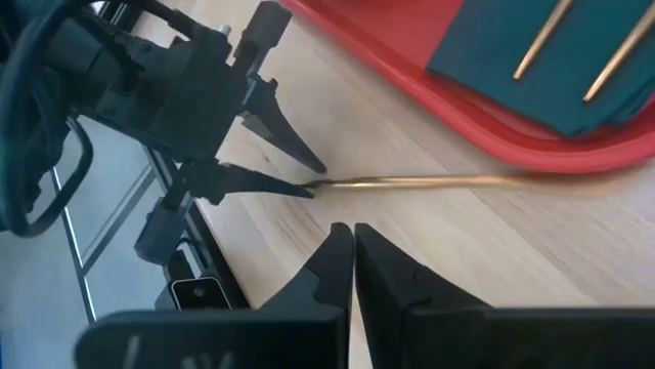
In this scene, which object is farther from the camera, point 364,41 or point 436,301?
point 364,41

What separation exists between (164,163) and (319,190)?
20.8 cm

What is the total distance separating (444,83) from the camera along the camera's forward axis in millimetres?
225

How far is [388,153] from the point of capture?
0.24 m

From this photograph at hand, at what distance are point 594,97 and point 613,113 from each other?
0.01 meters

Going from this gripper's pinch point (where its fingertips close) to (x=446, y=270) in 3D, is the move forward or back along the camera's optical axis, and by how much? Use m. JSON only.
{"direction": "forward", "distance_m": 0.098}

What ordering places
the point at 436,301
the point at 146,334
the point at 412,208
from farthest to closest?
the point at 412,208 > the point at 436,301 > the point at 146,334

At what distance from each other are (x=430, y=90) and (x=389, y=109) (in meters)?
0.04

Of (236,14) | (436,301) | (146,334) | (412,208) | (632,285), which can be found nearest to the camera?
(146,334)

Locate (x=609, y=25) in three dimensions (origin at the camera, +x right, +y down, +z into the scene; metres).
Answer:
(0.155, -0.087, 0.180)

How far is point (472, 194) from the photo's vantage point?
20.7 centimetres

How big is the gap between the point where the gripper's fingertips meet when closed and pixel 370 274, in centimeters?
2.7

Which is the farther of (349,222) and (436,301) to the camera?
(349,222)

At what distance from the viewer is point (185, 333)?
3.4 cm

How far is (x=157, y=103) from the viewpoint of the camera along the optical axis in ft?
0.61

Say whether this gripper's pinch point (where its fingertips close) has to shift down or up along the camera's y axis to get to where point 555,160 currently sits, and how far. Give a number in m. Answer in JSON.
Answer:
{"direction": "up", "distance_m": 0.031}

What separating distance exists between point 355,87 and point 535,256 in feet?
0.56

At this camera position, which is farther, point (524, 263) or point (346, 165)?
point (346, 165)

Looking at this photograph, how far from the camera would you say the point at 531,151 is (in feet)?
0.59

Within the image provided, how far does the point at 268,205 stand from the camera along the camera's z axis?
290 mm

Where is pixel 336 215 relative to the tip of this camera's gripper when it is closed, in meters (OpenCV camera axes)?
(-0.004, 0.005, 0.145)

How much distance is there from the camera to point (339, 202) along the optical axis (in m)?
0.26

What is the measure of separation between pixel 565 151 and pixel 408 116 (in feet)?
0.32

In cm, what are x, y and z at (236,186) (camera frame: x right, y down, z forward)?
(-6.2, 0.1, 22.7)

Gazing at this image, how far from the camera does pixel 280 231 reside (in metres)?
0.28

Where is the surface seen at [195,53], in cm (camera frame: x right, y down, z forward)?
(-6.9, -6.9, 17.4)

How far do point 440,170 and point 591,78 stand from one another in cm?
9.4
